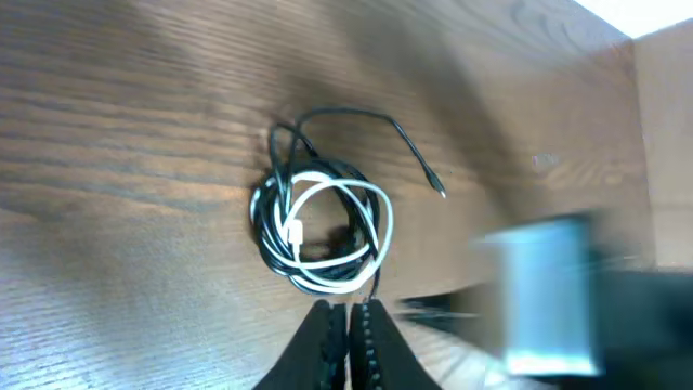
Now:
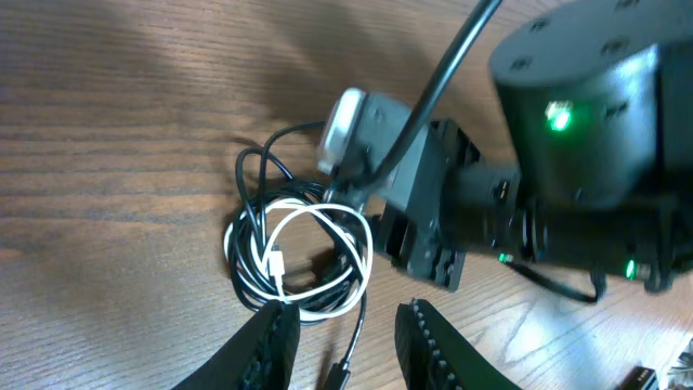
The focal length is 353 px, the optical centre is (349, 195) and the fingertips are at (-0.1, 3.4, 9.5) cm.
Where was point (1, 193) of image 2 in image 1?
[28, 159]
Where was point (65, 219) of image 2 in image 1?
[85, 192]
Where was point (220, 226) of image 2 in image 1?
[231, 218]
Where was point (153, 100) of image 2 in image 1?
[184, 87]
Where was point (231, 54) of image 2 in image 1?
[259, 51]
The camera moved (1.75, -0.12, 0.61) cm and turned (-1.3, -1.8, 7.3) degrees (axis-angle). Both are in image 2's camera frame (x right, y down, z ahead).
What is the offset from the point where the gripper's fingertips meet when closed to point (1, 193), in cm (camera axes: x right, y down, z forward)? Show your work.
In image 1: (28, 159)
Lens distortion: small
Without the rotation = (28, 159) rotated by (1.3, 1.8, -7.3) degrees = (45, 191)
Disparity in x = 45 - 1 = 44 px
Pixels from centre = 45 - 349 = -304 px
Depth = (focal length * move right - pixels from centre * move ahead) / disparity = (353 * 1.75 - (-304) * 0.61) / 44 = (617.75 - (-185.44)) / 44 = 803.19 / 44 = 18.3 cm
Right of the camera ~ -18.2 cm
Down from the camera ~ -0.1 cm
From the fingertips = (right, down, depth) - fingertips = (-18.2, -0.1, 18.3) - (-0.1, 3.4, 9.5) = (-18.1, -3.5, 8.8) cm
Between the fingers? no
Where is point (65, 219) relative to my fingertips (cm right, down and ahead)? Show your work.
In image 1: (85, 192)
Lens distortion: small
Without the rotation = (85, 192) rotated by (1.3, 1.8, -7.3) degrees = (103, 216)
Disparity in x = 103 - 65 = 38 px
Pixels from centre = 103 - 349 = -246 px
Depth = (focal length * move right - pixels from centre * move ahead) / disparity = (353 * 1.75 - (-246) * 0.61) / 38 = (617.75 - (-150.06)) / 38 = 767.81 / 38 = 20.2 cm
Right of the camera ~ -16.5 cm
Down from the camera ~ 1.4 cm
From the fingertips = (right, down, depth) - fingertips = (-16.5, 1.4, 20.2) - (-0.1, 3.4, 9.5) = (-16.4, -2.0, 10.7) cm
Between the fingers? no
